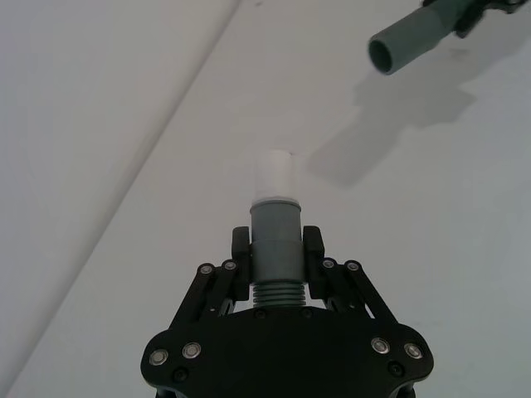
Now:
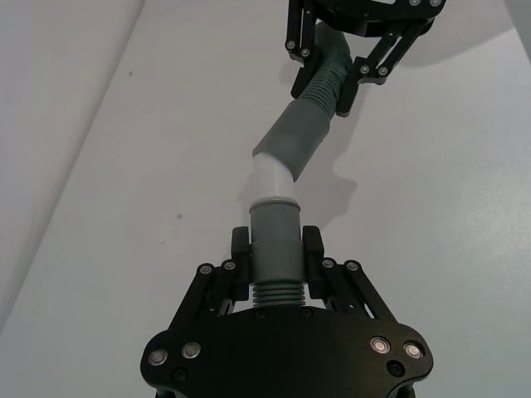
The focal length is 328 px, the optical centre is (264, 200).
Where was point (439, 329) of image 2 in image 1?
out of view
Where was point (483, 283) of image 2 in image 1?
out of view
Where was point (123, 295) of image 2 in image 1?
[240, 206]
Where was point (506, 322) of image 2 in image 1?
out of view
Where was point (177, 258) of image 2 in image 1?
[300, 186]
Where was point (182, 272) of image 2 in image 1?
[304, 202]
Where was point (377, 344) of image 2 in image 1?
on the gripper
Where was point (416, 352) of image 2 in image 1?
on the gripper
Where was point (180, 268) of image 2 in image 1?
[302, 197]
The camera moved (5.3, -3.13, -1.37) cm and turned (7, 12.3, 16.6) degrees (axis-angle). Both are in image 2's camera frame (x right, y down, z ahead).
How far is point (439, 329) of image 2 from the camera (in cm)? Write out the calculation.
Match in image 1: out of view, so can't triangulate
Depth ~ 23.4 cm
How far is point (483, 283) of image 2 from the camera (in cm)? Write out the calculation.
Match in image 1: out of view, so can't triangulate
Depth ~ 24.9 cm
